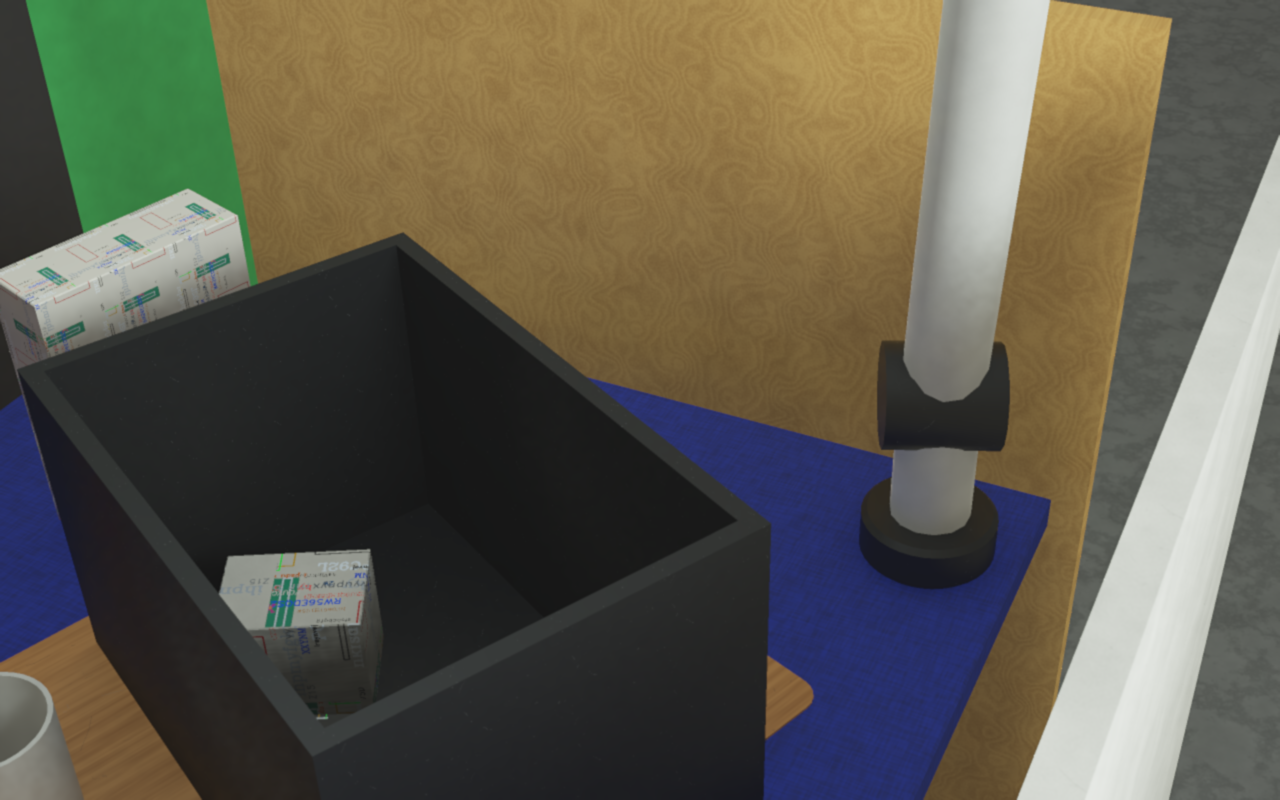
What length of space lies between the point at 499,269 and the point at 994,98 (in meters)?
0.66

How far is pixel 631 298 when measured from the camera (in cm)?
142.4

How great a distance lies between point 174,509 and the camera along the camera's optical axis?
1.08 metres

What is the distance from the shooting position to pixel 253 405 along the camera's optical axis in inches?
42.68

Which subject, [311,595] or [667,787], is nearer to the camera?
[667,787]

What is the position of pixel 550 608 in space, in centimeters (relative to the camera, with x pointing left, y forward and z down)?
(5.9, 110.1, 13.7)

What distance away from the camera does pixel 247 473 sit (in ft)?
3.63

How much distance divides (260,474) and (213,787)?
235mm

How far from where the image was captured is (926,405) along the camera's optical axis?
106.2cm

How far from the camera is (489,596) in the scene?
1.14 meters

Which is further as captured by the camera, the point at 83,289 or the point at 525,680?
the point at 83,289

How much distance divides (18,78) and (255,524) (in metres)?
0.55

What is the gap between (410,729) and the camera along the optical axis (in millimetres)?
761

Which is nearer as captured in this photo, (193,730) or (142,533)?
(142,533)

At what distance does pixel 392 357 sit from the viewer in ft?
3.72

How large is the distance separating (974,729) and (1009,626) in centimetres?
13.5

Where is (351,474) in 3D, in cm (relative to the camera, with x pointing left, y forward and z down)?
(20.0, 116.1, 5.2)

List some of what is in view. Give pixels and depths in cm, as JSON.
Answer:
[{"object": "box", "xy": [313, 622], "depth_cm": 100.6}]
